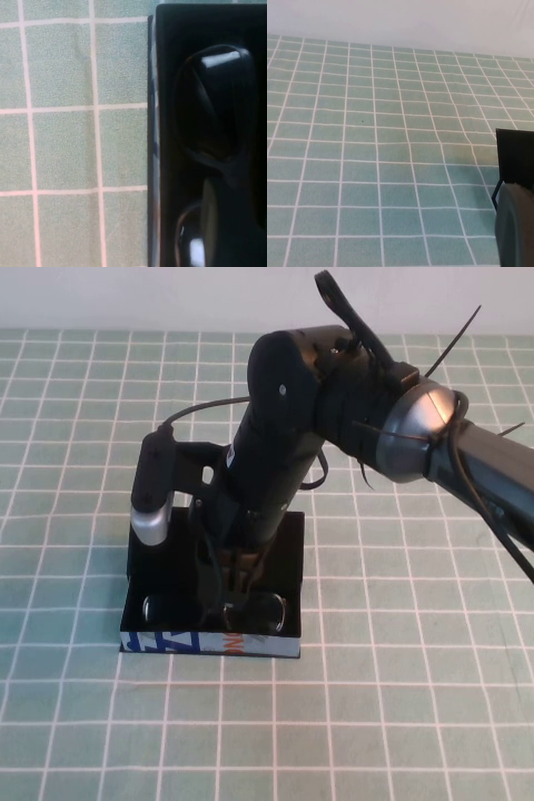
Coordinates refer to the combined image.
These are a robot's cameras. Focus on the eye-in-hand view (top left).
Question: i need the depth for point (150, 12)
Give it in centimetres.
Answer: 18.4cm

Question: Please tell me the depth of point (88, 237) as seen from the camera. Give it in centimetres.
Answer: 19.3cm

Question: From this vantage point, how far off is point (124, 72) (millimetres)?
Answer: 185mm

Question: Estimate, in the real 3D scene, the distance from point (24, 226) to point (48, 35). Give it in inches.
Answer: 4.2in

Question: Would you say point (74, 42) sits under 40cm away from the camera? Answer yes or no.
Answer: yes

